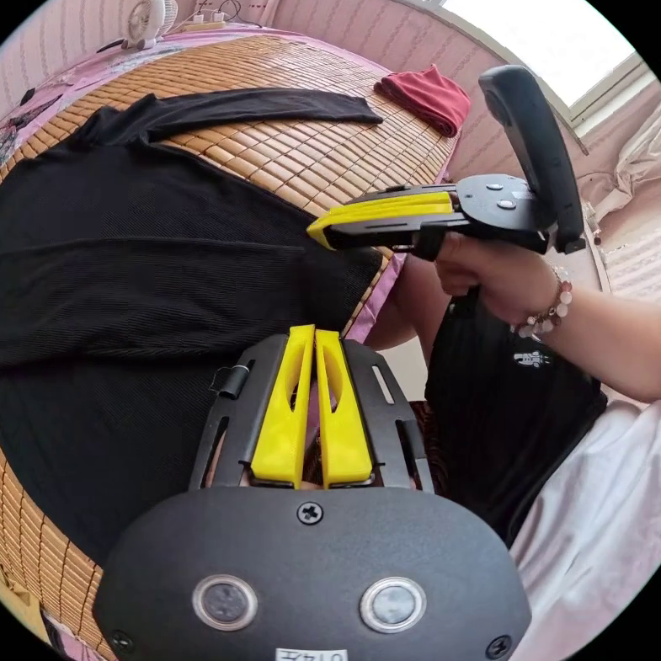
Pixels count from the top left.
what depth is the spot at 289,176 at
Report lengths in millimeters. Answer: Around 254 mm.
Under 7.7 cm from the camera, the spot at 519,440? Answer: No.
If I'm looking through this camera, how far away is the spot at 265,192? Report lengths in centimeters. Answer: Around 22.9 cm.
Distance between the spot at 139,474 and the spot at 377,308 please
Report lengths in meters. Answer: Around 0.305 m.
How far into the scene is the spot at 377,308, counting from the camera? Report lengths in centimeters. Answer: Around 28.9 cm.
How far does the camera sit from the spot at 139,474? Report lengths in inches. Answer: Around 5.3 in.
